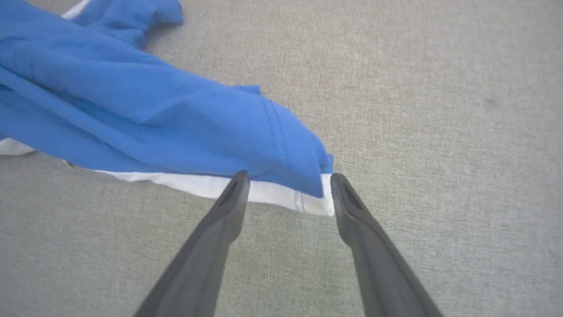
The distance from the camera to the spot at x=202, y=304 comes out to 0.06 m.
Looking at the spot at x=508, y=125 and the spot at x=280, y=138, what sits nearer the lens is the spot at x=280, y=138.
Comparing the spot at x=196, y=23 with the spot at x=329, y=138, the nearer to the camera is the spot at x=329, y=138.
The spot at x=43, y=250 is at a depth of 0.16 m.
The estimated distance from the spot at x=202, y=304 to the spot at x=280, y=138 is 0.08 m.
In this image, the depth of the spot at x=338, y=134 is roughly 0.16 m.
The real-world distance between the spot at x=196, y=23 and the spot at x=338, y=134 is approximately 0.17 m.
